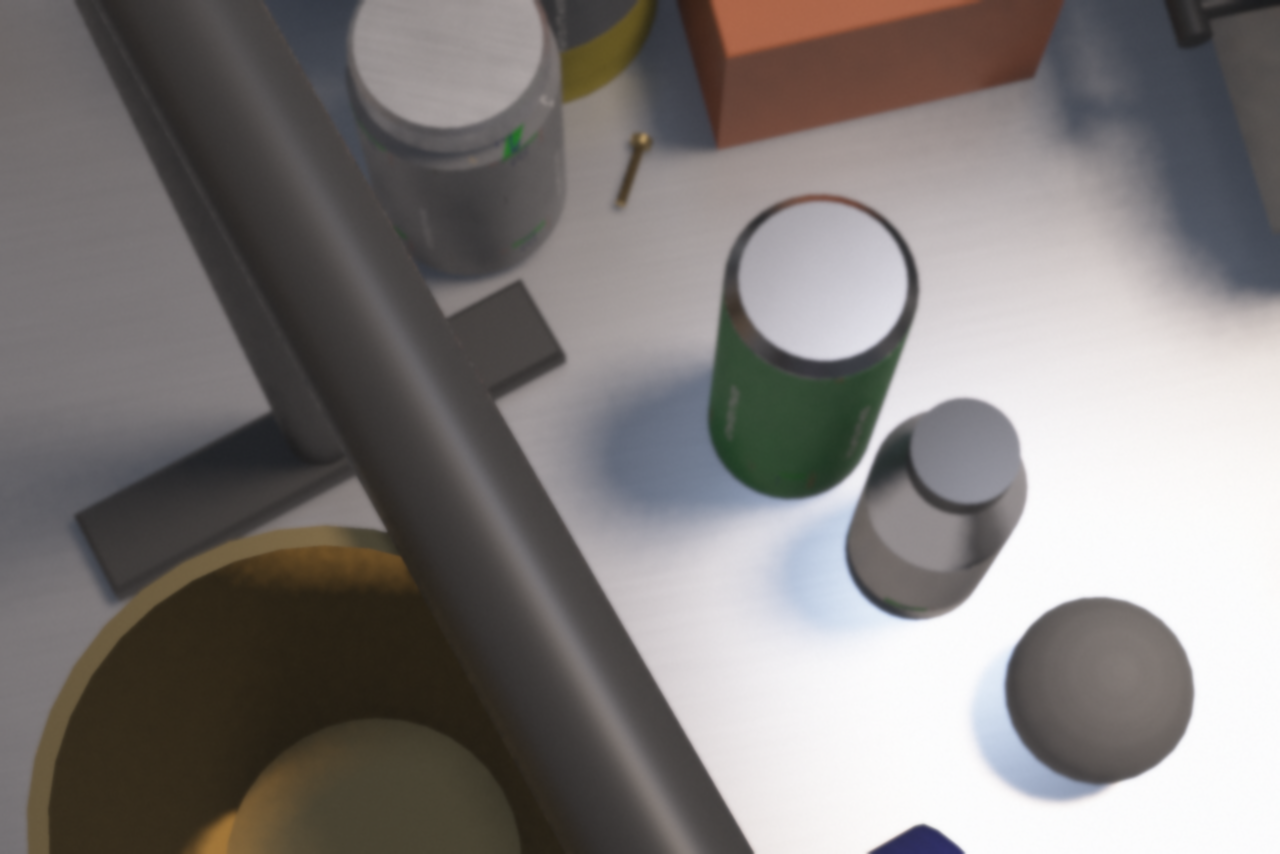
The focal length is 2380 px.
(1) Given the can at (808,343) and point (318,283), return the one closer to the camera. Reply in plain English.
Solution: For the can at (808,343) versus point (318,283), closer to the camera is point (318,283).
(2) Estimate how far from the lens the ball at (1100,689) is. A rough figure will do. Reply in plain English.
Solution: Looking through the camera, the ball at (1100,689) is about 68 cm away.
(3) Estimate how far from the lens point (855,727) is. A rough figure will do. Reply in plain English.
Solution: The camera is separated from point (855,727) by 74 cm.
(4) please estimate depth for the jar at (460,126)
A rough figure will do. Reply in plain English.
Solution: The camera is separated from the jar at (460,126) by 67 cm.
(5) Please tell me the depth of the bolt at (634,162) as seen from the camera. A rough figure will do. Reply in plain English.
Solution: The bolt at (634,162) is at a depth of 79 cm.
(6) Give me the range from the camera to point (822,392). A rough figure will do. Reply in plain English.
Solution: From where the picture was taken, point (822,392) is about 65 cm away.
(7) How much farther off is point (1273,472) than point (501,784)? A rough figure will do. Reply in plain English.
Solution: How much farther point (1273,472) is than point (501,784) from the camera: 35 cm.
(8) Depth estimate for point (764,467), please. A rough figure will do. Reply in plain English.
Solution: Looking through the camera, point (764,467) is about 72 cm away.
